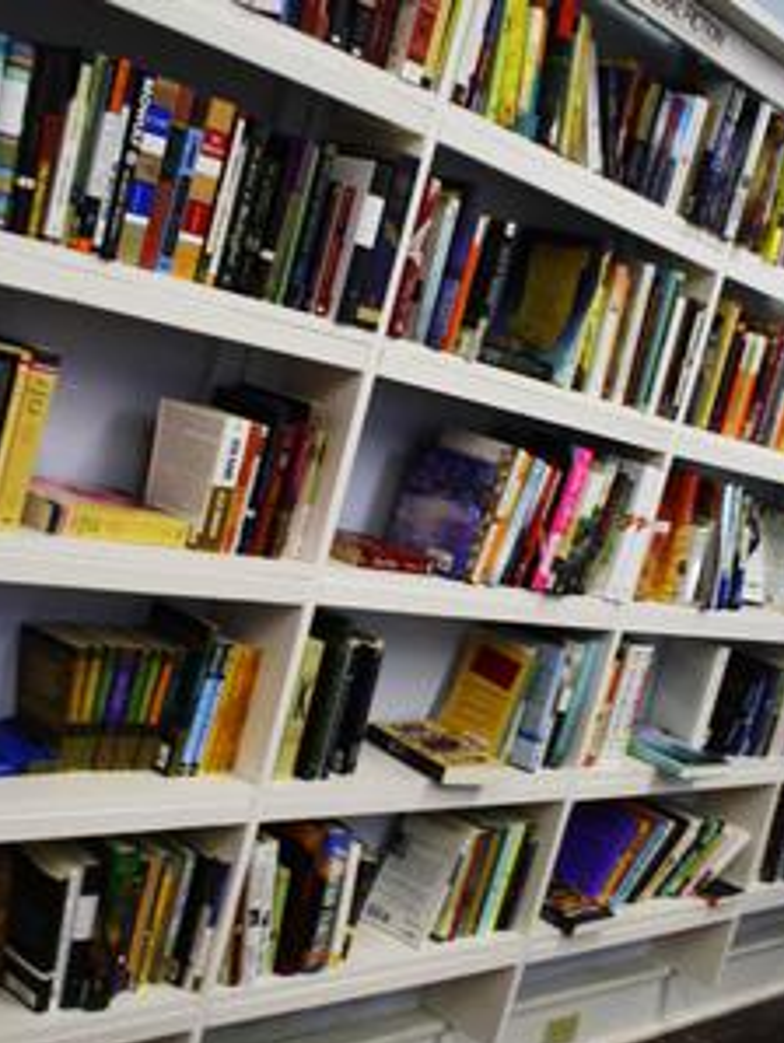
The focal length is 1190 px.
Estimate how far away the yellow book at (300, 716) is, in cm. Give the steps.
Opposite edges: (317, 636), (282, 779)
Actual size ≈ 26.5 cm
Size in the image = √((317 - 282)² + (779 - 636)²) = 147 px
Distance from the camera = focal length × actual size / size in the image = 1190 × 26.5 / 147 = 214.5 cm
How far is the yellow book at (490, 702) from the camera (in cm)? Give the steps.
Opposite edges: (516, 636), (471, 744)
Actual size ≈ 26.6 cm
Size in the image = √((516 - 471)² + (744 - 636)²) = 117 px
Distance from the camera = focal length × actual size / size in the image = 1190 × 26.6 / 117 = 270.5 cm
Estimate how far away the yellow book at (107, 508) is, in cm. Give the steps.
Opposite edges: (25, 502), (189, 539)
Actual size ≈ 26.0 cm
Size in the image = √((189 - 25)² + (539 - 502)²) = 168 px
Distance from the camera = focal length × actual size / size in the image = 1190 × 26.0 / 168 = 184.2 cm
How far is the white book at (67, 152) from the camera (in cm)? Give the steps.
Opposite edges: (86, 62), (52, 241)
Actual size ≈ 24.7 cm
Size in the image = √((86 - 52)² + (241 - 62)²) = 182 px
Distance from the camera = focal length × actual size / size in the image = 1190 × 24.7 / 182 = 161.5 cm
